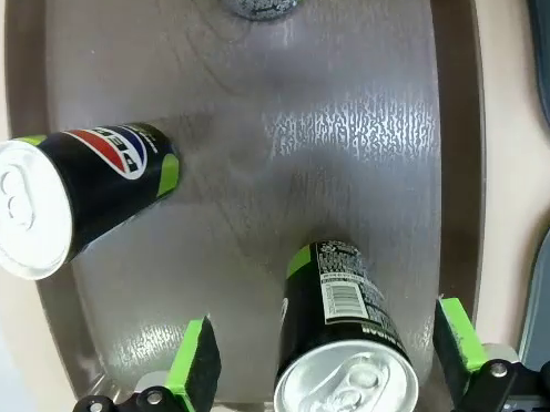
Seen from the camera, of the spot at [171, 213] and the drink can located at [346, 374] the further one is the spot at [171, 213].
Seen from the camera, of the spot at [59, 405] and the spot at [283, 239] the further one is the spot at [59, 405].
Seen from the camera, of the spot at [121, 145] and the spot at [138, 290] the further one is the spot at [138, 290].
